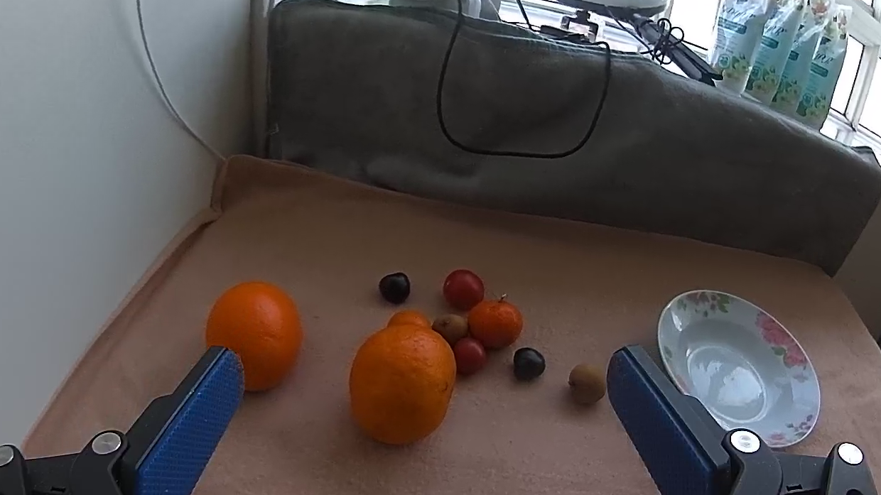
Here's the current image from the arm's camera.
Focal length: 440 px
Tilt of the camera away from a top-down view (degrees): 54
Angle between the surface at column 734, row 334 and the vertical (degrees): 63
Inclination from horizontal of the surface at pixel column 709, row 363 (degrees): 5
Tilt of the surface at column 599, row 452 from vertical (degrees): 90
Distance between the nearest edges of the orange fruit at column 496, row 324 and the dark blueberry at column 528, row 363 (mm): 11
